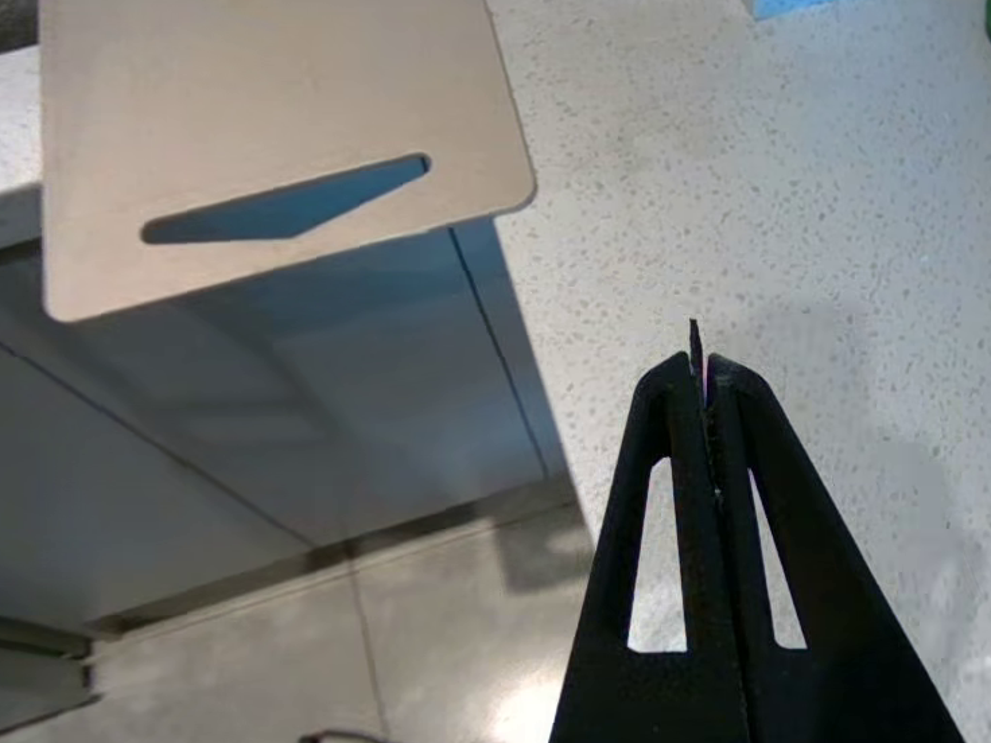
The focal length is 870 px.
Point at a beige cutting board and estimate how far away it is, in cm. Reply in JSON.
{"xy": [274, 58], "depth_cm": 48.7}
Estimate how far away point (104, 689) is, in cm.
117.5
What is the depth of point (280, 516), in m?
1.00
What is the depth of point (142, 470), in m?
0.80
